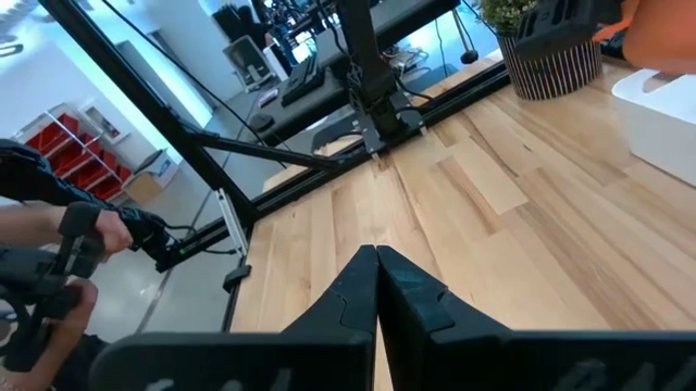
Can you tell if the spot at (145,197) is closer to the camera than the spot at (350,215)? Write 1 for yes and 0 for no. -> 0
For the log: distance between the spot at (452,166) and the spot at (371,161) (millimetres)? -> ~197 mm
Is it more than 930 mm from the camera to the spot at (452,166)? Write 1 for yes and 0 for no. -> 0
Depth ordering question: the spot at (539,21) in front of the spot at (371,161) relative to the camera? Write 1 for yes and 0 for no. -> 1
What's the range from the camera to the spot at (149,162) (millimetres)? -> ~4434 mm
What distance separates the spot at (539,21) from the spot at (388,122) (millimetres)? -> ~436 mm
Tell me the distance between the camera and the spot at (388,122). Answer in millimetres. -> ~701 mm
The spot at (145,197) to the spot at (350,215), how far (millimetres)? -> ~4533 mm
